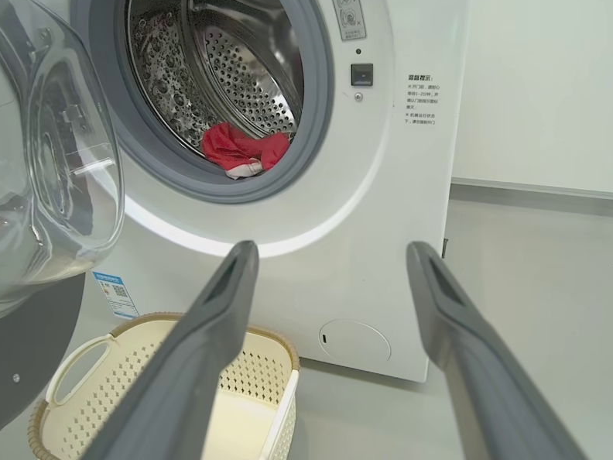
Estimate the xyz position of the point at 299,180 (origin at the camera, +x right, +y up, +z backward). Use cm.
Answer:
(-0.7, 5.8, -43.5)

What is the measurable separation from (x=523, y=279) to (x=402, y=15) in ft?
2.057

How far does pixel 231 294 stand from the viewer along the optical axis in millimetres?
79

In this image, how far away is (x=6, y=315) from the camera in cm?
27.8

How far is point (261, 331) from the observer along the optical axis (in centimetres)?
49.7

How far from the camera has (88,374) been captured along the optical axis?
1.567 ft

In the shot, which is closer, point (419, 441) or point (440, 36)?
point (440, 36)

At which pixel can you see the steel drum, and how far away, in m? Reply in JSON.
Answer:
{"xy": [240, 63], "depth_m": 0.735}

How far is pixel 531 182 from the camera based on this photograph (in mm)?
907

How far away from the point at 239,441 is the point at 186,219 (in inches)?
11.91

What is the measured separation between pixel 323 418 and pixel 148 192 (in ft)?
1.289

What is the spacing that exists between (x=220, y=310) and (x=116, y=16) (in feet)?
1.651

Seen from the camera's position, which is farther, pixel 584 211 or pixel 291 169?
pixel 584 211

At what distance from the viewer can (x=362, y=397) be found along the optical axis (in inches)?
21.87

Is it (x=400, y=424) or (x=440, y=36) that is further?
(x=400, y=424)

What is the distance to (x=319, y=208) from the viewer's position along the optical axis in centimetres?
44.4

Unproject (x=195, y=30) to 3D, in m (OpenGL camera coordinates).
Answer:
(-0.209, 0.377, -0.707)

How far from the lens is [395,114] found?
34.0cm
